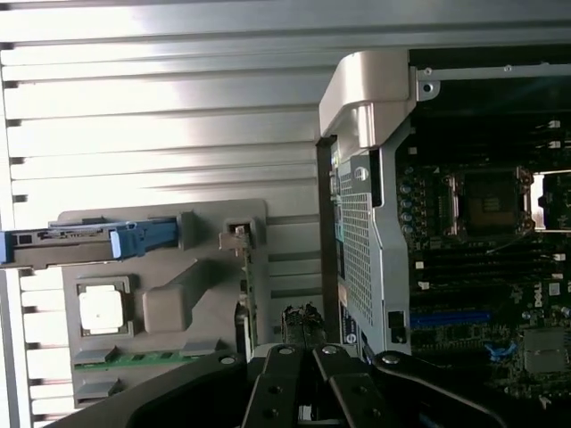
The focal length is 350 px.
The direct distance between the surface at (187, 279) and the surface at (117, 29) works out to 283 mm.
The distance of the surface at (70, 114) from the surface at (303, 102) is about 250 mm.
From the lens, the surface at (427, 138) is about 360 mm away.
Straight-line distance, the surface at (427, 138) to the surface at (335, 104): 159 mm.
